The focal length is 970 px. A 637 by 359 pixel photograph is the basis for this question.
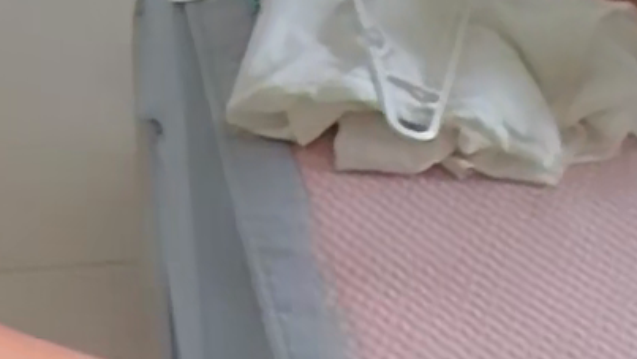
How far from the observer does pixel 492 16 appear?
33.16 inches

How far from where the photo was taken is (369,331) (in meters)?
0.625

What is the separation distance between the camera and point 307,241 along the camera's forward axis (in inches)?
26.68

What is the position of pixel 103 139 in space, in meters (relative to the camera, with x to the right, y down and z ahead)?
(-0.311, -0.057, 1.395)

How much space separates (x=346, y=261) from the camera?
669 mm

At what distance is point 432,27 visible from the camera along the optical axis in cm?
83.0

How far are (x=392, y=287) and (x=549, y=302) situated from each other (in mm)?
103

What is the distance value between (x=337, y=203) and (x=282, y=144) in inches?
2.92

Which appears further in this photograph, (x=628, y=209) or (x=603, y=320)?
(x=628, y=209)

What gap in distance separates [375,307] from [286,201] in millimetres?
108

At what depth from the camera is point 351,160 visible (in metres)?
0.730

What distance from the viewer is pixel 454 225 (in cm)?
69.8

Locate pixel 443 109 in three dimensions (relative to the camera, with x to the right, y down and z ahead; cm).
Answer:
(9.2, -5.1, 72.0)

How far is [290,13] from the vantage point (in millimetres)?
808

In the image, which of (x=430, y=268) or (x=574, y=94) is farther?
(x=574, y=94)

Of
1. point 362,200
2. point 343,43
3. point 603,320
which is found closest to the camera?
point 603,320

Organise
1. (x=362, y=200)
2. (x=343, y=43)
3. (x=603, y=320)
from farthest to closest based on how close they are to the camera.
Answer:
(x=343, y=43)
(x=362, y=200)
(x=603, y=320)

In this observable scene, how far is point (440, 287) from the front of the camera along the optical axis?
0.655 meters

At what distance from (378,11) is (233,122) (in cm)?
16.9

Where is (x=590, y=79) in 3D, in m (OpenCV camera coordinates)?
(0.210, -0.077, 0.764)

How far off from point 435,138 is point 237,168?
15.2 cm

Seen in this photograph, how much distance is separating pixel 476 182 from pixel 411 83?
0.294ft

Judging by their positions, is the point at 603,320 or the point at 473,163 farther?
the point at 473,163
